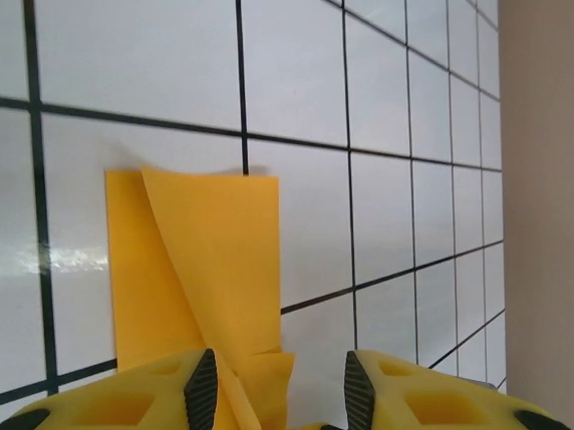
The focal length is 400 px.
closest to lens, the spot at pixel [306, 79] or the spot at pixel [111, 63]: spot at pixel [111, 63]
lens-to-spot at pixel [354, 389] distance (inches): 3.2
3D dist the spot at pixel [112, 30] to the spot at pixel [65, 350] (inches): 5.0
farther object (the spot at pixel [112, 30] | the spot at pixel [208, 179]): spot at pixel [208, 179]
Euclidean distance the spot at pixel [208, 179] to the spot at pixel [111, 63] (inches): 2.6
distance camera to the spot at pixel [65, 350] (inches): 5.7
